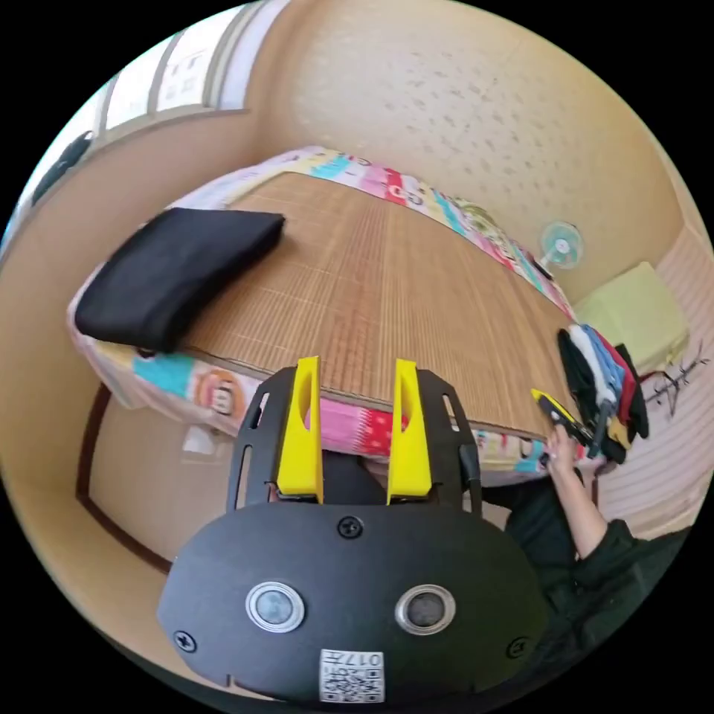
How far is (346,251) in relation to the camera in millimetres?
407

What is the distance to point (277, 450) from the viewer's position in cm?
7.2

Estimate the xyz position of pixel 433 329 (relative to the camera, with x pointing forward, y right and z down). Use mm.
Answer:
(364, 133, -62)

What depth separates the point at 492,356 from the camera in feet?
1.281

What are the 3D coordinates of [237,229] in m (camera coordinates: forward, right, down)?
(0.275, -0.204, -0.226)

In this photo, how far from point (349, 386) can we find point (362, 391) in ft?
0.060

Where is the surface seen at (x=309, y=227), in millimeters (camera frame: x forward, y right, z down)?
(418, -115, -313)

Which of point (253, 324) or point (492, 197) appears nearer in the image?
point (253, 324)

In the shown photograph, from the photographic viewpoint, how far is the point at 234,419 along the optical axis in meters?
0.222

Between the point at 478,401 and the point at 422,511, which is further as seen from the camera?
the point at 478,401

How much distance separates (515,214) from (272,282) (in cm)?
172.1

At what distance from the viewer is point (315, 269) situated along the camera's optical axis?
1.166 ft

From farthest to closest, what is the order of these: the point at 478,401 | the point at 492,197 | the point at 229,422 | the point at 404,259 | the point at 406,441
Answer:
the point at 492,197 → the point at 404,259 → the point at 478,401 → the point at 229,422 → the point at 406,441

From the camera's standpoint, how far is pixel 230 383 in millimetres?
225

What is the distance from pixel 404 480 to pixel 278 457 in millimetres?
46

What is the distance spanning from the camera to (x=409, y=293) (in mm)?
394

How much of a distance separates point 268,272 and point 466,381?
0.385 m

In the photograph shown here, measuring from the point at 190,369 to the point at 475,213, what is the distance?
4.740 feet

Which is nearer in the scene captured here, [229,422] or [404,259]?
[229,422]

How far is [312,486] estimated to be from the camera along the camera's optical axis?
0.061 metres

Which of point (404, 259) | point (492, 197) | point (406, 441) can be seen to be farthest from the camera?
point (492, 197)

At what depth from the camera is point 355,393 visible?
0.863 feet
